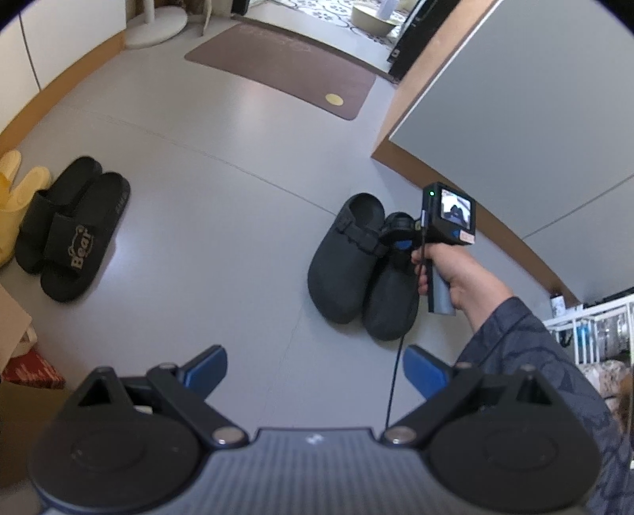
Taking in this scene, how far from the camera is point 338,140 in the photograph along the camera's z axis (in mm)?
702

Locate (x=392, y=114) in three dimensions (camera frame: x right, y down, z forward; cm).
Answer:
(21.2, -44.7, 68.7)

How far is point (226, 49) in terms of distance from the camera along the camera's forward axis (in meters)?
0.714

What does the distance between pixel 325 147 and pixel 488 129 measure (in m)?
0.397

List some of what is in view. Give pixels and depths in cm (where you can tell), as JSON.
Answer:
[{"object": "red box", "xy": [36, 369]}, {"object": "brown mat", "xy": [285, 75], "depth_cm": 73.7}]

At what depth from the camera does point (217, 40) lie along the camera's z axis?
0.723 meters

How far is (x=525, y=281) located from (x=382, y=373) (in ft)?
2.118

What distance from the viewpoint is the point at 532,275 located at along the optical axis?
800 mm

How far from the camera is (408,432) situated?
2.43 inches

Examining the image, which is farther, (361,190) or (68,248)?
(361,190)

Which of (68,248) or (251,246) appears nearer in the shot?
(68,248)

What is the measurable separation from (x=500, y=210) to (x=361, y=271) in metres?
0.471

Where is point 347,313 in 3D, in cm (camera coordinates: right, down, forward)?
(5.8, 6.2, 51.7)

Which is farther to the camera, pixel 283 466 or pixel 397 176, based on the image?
pixel 397 176

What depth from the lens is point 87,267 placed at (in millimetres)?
402

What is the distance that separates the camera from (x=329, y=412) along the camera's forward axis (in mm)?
489

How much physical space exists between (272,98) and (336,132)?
0.207 meters

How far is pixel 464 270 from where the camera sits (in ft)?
1.094
